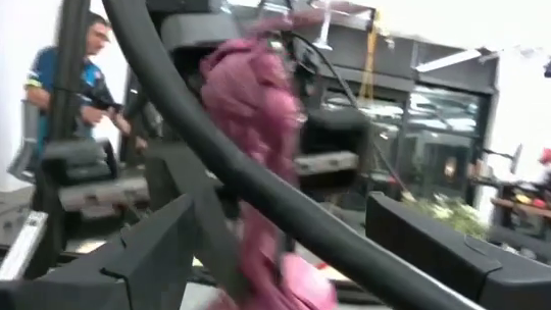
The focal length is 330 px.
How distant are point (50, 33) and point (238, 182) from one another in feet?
12.550

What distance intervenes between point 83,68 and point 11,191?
3.551m

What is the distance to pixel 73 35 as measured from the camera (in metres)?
0.501

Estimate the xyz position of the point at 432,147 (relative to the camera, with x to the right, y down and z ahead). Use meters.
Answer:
(2.023, -0.099, 4.401)

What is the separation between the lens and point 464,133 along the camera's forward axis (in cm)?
440.4

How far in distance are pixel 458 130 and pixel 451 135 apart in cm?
11.0

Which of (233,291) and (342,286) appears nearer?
(233,291)

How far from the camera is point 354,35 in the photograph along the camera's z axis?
400.0 cm

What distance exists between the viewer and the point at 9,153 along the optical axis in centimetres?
306.9

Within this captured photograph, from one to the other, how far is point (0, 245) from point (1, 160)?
3342 mm

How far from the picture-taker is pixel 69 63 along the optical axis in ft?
1.627

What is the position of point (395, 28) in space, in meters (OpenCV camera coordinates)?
(1.403, -1.492, 3.954)

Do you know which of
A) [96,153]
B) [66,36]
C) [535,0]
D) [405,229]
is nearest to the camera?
[405,229]

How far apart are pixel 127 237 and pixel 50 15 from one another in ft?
12.607

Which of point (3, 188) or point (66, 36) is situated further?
point (3, 188)

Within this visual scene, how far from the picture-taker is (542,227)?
3.106 metres

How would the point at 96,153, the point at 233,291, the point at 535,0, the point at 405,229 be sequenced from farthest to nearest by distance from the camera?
the point at 535,0 → the point at 96,153 → the point at 233,291 → the point at 405,229

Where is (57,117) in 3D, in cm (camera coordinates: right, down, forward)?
(-33.5, -5.7, 48.9)

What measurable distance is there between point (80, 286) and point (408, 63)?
4.609 m

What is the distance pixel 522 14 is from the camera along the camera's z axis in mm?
3588

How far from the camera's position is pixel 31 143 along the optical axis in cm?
269.5

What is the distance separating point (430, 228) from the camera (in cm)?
8.0

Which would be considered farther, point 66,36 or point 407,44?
point 407,44
